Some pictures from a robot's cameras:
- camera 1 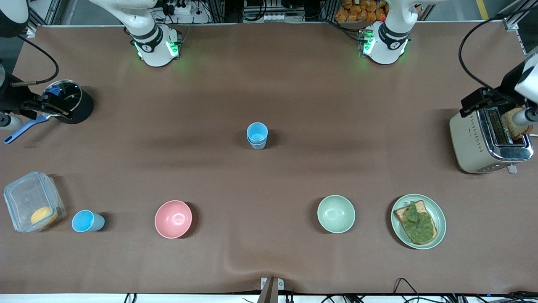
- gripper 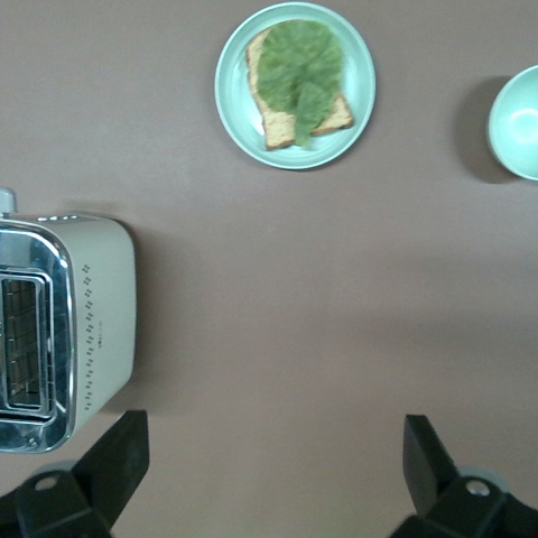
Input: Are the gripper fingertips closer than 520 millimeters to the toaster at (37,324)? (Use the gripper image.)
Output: yes
